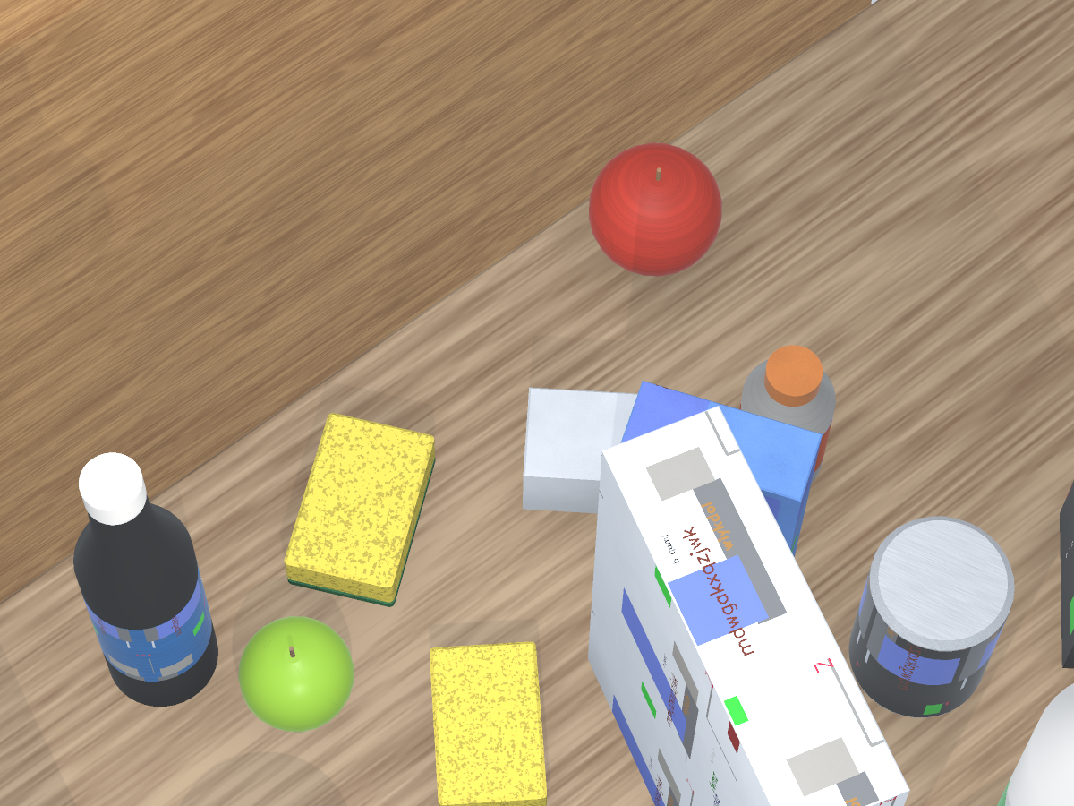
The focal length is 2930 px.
The can located at (930, 616) — depth?
1.49 m
How far away from the viewer does the bottle located at (142, 587) sit?
1.44 m
How far away does the surface at (44, 398) sit from the point where this was shot?
2.20 m
Distance of the sponge located at (360, 510) from the lens?
1.59 m
Compared to the surface at (715, 207), how much farther from the lens is the surface at (176, 108)?
0.35 m
